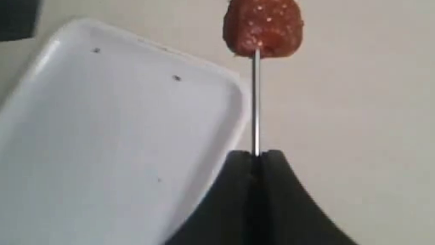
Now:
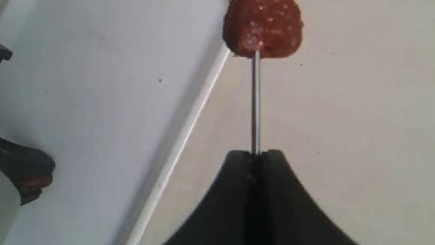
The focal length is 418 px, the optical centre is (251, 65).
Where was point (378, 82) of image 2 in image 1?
[387, 188]
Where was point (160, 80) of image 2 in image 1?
[163, 182]
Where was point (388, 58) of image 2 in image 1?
[395, 162]
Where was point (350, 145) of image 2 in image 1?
out of view
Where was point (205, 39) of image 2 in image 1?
[210, 140]
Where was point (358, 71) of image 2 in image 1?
[367, 176]
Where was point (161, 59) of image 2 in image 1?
[164, 160]
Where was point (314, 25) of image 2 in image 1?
[320, 127]
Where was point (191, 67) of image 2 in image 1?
[196, 169]
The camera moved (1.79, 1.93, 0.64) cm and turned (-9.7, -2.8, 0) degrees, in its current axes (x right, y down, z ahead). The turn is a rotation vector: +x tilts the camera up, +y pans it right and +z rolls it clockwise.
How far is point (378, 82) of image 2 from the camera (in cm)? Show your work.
Same point in image 1: (387, 188)
Lens distortion: small
Without the rotation = (387, 188) rotated by (9.7, 2.8, 0) degrees = (405, 115)
Parallax in y = 115 - 82 = 33 px
Pixels from centre = 115 - 65 = 50 px
Depth = (focal length * move down - pixels from centre * move ahead) / parallax = (418 * 1.93 - 50 * 0.64) / 33 = (806.74 - 32) / 33 = 774.74 / 33 = 23.5 cm
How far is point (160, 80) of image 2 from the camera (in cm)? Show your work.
Same point in image 1: (163, 182)
Lens distortion: small
Without the rotation = (163, 182) rotated by (9.7, 2.8, 0) degrees = (187, 108)
Parallax in y = 108 - 80 = 28 px
Pixels from centre = 108 - 65 = 43 px
Depth = (focal length * move down - pixels from centre * move ahead) / parallax = (418 * 1.93 - 43 * 0.64) / 28 = (806.74 - 27.52) / 28 = 779.22 / 28 = 27.8 cm
